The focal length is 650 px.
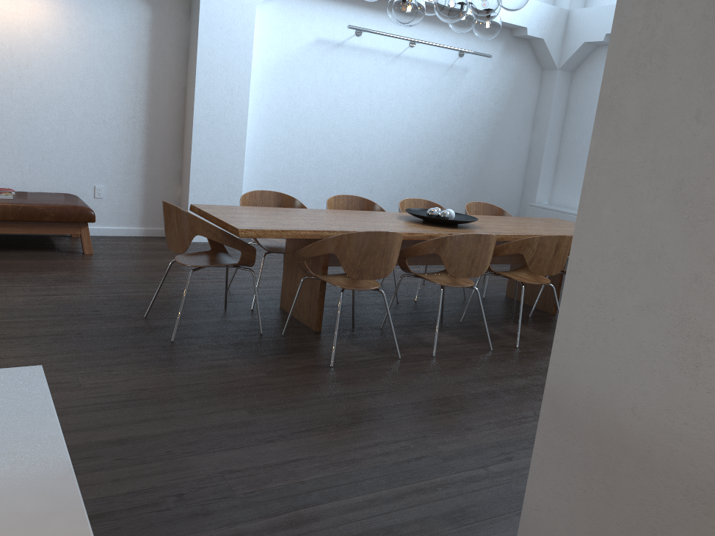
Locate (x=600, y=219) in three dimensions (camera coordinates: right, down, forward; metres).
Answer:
(0.63, -0.12, 1.69)

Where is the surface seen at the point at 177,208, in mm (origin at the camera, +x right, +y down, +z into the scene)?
(-1101, -361, 3980)

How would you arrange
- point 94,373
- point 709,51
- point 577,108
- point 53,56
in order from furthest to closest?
point 577,108 → point 53,56 → point 94,373 → point 709,51

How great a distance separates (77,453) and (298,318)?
7.42ft

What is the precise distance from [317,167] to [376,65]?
4.81ft

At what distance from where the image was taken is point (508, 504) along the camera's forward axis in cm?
263

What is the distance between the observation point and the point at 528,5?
873 cm

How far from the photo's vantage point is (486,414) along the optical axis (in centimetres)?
349

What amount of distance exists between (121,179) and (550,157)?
19.8 feet

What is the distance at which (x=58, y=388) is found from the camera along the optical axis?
3215 millimetres

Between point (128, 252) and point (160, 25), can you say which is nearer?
point (128, 252)

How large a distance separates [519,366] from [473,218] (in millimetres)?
1457

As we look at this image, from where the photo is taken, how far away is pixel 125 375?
345cm

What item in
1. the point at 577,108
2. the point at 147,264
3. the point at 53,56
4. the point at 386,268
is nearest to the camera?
the point at 386,268

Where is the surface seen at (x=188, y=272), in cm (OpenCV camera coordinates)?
(-151, 4, 580)

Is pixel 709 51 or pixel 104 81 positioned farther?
pixel 104 81

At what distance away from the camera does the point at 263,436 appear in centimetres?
296

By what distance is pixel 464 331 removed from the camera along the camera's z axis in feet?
16.3

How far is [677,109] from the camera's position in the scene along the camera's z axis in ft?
4.94

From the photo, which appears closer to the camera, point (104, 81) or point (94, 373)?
point (94, 373)

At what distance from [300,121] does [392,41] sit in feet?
5.25

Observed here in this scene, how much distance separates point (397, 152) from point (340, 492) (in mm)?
6488

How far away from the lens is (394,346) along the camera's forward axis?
442 centimetres
